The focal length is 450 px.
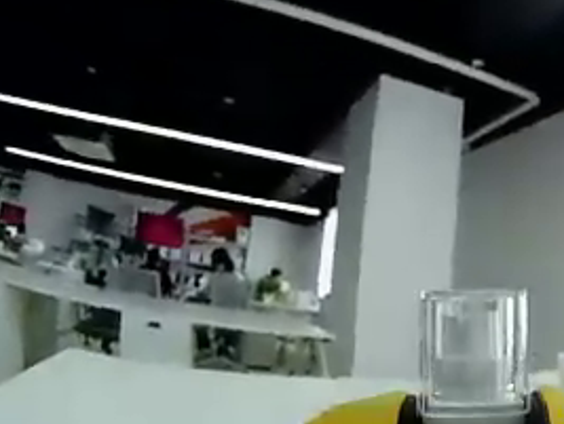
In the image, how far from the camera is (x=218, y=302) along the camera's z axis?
4.117 m

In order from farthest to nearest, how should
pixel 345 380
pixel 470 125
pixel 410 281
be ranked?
pixel 470 125
pixel 410 281
pixel 345 380

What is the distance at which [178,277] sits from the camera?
4801 millimetres

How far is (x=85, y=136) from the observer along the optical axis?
16.890 ft

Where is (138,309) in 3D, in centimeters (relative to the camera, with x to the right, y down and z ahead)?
(-83.2, 51.6, 237.1)

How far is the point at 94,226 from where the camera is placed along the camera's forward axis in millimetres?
5027

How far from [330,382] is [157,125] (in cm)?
424.2

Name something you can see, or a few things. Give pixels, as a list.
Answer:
- clear cap (472,349)

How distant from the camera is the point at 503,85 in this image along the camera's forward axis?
112.87 inches

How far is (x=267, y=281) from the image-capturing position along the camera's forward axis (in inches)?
197.12

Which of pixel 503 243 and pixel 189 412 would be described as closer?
pixel 189 412

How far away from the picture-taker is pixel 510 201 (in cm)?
337.4

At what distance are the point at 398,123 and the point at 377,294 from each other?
122.3 centimetres

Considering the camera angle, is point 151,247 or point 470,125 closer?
point 470,125

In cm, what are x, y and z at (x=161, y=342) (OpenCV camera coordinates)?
(-68.9, 67.3, 228.8)

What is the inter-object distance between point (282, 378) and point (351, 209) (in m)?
2.254

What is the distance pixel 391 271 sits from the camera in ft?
9.595

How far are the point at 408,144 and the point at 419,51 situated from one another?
0.683 m
